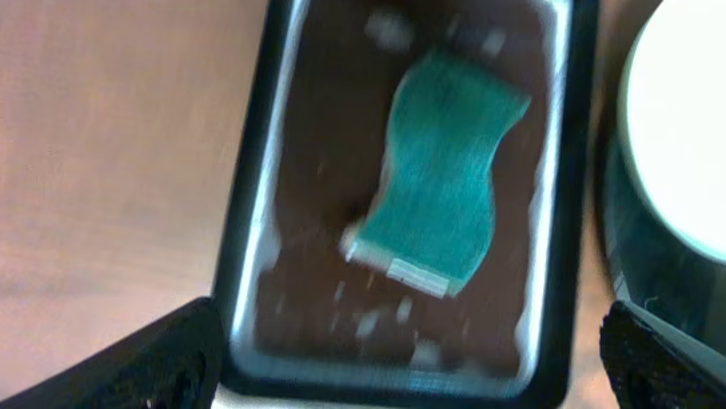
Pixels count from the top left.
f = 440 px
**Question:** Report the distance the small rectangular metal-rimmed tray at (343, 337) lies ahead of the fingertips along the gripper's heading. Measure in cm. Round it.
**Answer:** 11 cm

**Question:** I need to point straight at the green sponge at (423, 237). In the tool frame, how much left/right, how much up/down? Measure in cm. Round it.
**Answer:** 1 cm right / 8 cm down

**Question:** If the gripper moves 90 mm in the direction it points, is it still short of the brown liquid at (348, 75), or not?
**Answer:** yes

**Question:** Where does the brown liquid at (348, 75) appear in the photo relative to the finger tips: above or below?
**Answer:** above

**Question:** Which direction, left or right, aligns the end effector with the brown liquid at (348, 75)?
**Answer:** left

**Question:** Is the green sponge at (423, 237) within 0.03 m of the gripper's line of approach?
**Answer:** no

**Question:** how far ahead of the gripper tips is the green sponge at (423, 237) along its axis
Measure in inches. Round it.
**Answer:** 6 in

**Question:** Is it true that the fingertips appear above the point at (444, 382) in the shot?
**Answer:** yes

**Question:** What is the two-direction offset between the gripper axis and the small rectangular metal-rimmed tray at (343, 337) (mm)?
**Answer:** 40 mm left / 128 mm down

